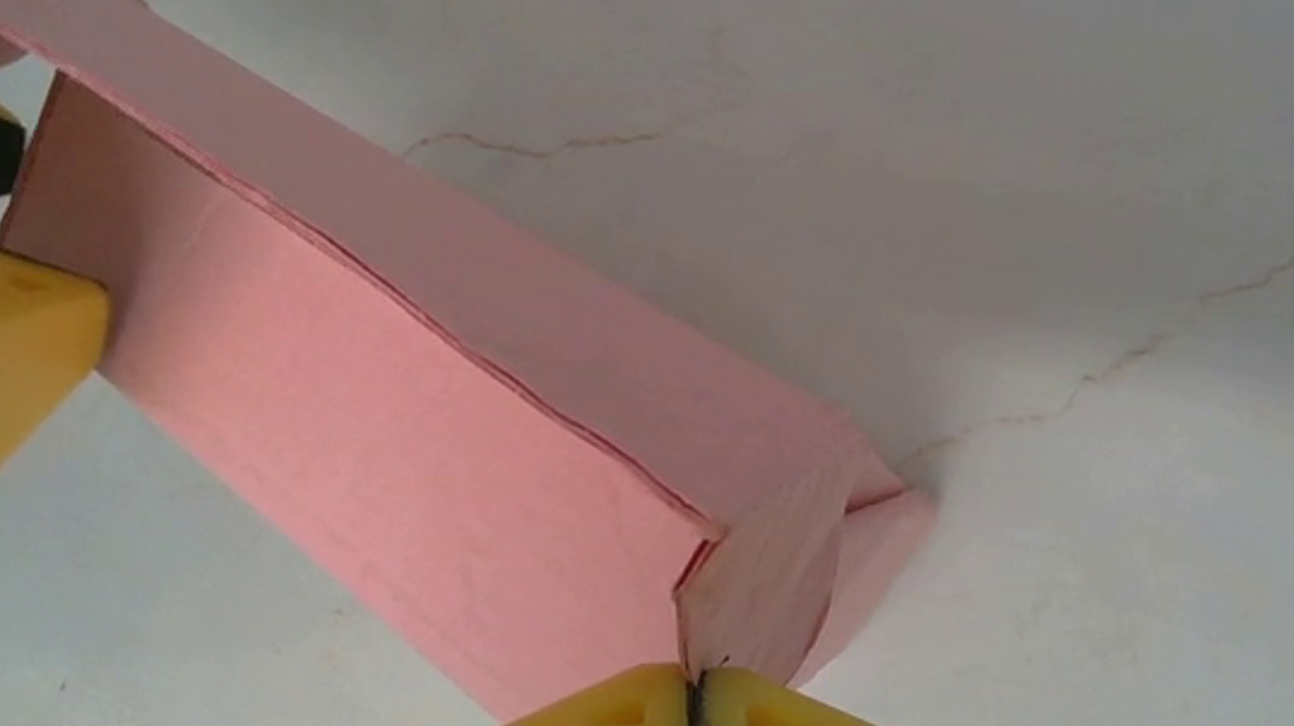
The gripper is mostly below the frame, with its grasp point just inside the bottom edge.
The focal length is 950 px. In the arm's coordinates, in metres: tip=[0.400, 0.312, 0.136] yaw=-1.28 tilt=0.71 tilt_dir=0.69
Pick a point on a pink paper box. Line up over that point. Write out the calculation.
Pink paper box: pixel (561, 489)
Where the gripper would land: (866, 628)
Gap right in the picture ≈ -0.019 m
Gap up in the picture ≈ 0.023 m
Picture right, in the arm's axes = (cos(yaw), sin(yaw)) = (cos(-1.28), sin(-1.28)) = (0.287, -0.958)
Picture up, in the arm's axes = (-sin(yaw), cos(yaw)) = (0.958, 0.287)
Move = gap right · picture right + gap up · picture up = -0.019 · (0.287, -0.958) + 0.023 · (0.958, 0.287) = (0.017, 0.025) m
Target = tip + move = (0.400, 0.312) + (0.017, 0.025) = (0.417, 0.337) m
Length of the move = √(0.017² + 0.025²) = 0.030 m
Lined up before the move (within 0.02 m)? 0.030 ≥ 0.02, so no
